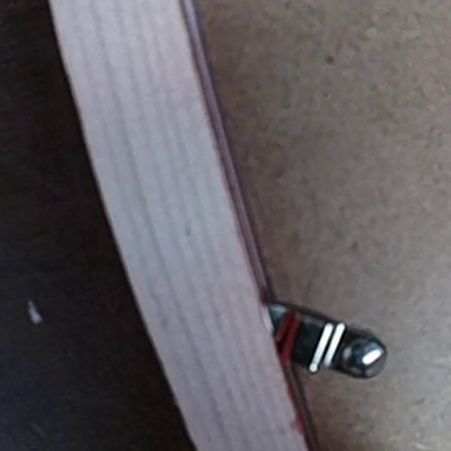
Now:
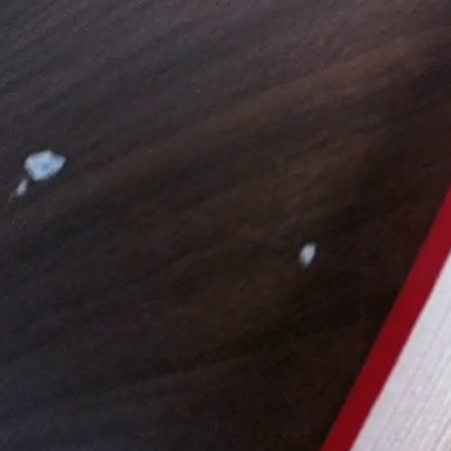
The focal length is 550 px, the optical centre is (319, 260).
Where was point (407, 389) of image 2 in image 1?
moved
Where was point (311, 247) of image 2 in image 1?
moved
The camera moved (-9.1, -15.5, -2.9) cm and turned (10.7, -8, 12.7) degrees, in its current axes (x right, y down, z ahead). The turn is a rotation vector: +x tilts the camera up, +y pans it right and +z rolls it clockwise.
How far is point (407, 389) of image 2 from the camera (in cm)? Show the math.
Match in image 1: it moved, so can't triangulate
Depth: about 8.2 cm
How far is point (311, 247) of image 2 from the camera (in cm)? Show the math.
Match in image 1: it moved, so can't triangulate
Depth: about 10.0 cm
